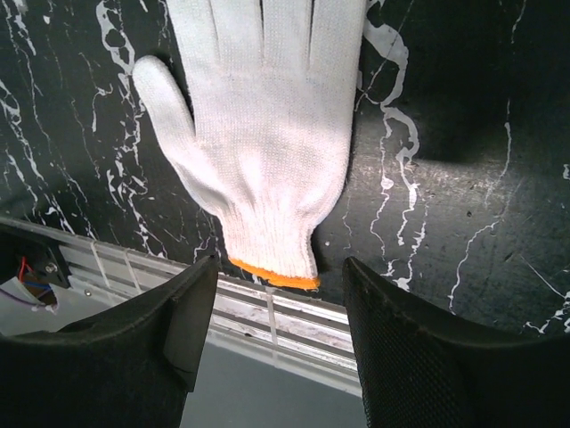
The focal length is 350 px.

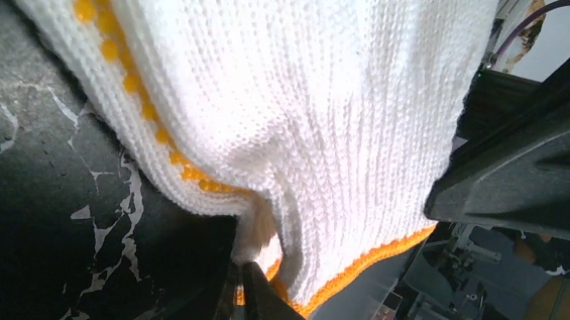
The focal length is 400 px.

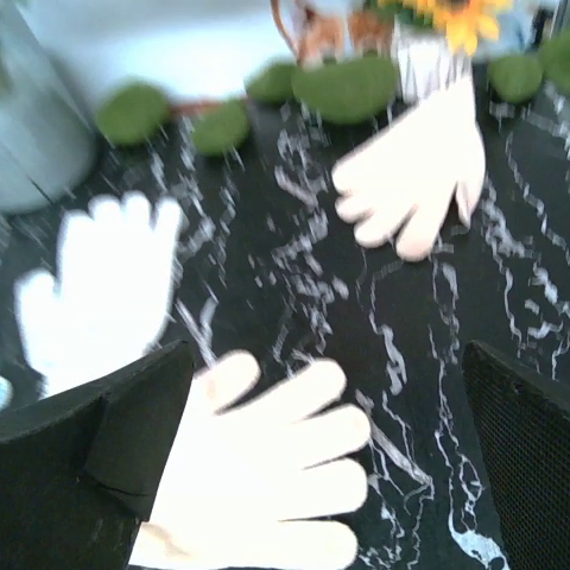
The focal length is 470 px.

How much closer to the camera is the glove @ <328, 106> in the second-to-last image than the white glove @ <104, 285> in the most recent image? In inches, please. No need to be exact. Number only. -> 12
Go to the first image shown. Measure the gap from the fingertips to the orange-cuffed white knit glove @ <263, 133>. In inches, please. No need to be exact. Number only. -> 4
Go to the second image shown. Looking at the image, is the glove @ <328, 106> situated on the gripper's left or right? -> right
